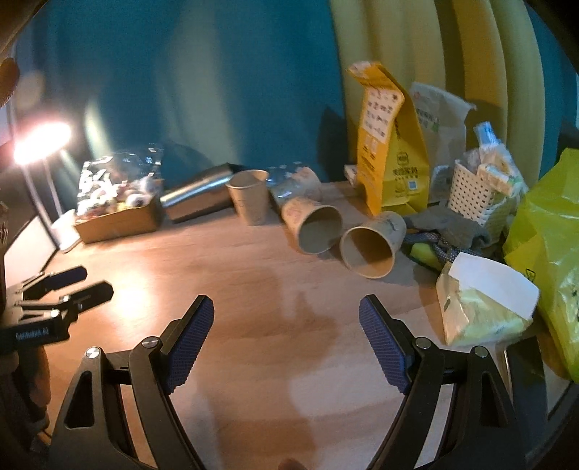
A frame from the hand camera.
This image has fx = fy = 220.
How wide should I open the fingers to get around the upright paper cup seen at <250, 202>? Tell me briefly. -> 6.5 cm wide.
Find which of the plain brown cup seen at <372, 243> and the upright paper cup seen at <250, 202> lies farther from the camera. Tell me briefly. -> the upright paper cup
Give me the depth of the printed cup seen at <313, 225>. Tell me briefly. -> Around 32.8 cm.
